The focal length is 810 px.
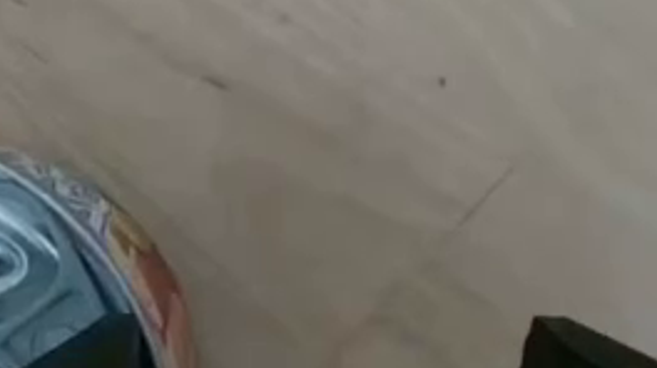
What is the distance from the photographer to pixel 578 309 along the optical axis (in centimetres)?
12.6

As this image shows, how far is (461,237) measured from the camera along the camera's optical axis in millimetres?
123

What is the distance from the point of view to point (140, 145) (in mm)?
118

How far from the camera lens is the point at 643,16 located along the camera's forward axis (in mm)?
124

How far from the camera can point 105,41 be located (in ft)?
0.382

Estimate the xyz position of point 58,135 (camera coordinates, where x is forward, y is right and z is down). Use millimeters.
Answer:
(117, -40, -7)

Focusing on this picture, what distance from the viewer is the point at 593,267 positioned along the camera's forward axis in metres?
0.126

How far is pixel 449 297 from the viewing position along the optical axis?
124mm

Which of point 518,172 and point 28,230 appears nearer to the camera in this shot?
point 28,230

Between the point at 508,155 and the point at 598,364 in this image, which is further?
the point at 508,155

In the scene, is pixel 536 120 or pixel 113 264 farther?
pixel 536 120

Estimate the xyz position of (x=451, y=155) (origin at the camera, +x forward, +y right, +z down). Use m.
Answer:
(0.123, 0.018, -0.004)

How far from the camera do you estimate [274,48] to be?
0.119 meters

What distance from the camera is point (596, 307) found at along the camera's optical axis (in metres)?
0.126

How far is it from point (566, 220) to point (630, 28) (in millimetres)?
30

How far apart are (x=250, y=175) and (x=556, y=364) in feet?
0.164

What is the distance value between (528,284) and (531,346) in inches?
0.87

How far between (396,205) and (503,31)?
0.030m

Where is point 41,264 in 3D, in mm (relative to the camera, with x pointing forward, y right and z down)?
(101, -37, 10)

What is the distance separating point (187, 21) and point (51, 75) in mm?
22
